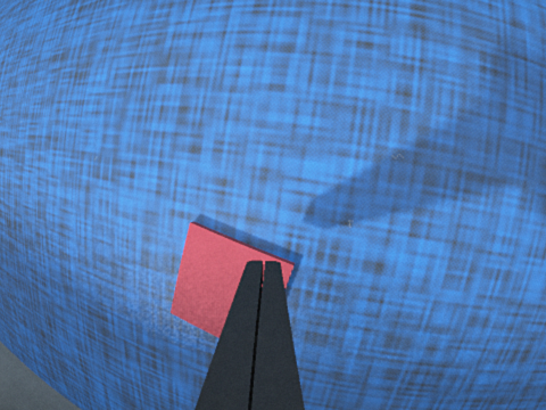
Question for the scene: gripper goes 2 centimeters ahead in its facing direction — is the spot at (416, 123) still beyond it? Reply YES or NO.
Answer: YES
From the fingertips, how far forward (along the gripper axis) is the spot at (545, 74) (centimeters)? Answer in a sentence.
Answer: The axial distance from the jaws to the spot at (545, 74) is 3.7 centimeters.
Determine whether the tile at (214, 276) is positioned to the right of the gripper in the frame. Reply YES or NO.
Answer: NO
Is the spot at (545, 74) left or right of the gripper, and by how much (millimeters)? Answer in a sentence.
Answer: The left/right displacement of the spot at (545, 74) relative to the tool tip is 150 millimeters to the right.
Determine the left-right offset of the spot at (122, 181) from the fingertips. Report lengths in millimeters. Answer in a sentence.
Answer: Compared with the fingertips, the spot at (122, 181) sits off to the side by 93 millimeters to the left.
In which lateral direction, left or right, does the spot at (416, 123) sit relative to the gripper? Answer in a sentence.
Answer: In this image, the spot at (416, 123) sits on the gripper's right.
